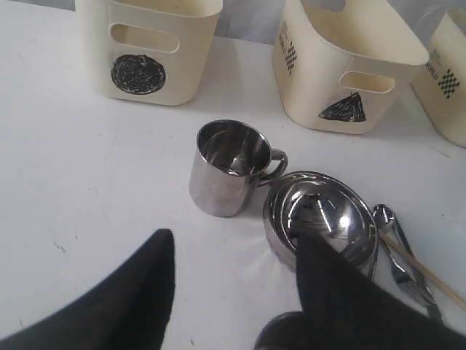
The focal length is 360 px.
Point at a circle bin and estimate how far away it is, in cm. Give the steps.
Pixel: (165, 65)
Opposite edges: (84, 52), (207, 52)
Size in the image = 207 - 84 = 123 px
Actual size: about 15.1 cm
Depth = focal length * actual size / size in the image = 360 * 15.1 / 123 = 44.2 cm
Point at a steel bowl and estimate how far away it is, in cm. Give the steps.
Pixel: (308, 202)
Opposite edges: (264, 221), (372, 218)
Size in the image = sqrt((372 - 264)^2 + (221 - 218)^2) = 108 px
Actual size: about 11.6 cm
Depth = focal length * actual size / size in the image = 360 * 11.6 / 108 = 38.7 cm
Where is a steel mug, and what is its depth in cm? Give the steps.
Pixel: (235, 154)
Opposite edges: (197, 204), (258, 131)
Size in the image = sqrt((258 - 197)^2 + (204 - 131)^2) = 95 px
Actual size: about 10.7 cm
Depth = focal length * actual size / size in the image = 360 * 10.7 / 95 = 40.5 cm
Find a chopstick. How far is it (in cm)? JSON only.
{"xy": [440, 284], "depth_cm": 40.8}
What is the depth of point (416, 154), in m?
0.580
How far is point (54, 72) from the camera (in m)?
0.511
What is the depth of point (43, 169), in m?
0.397
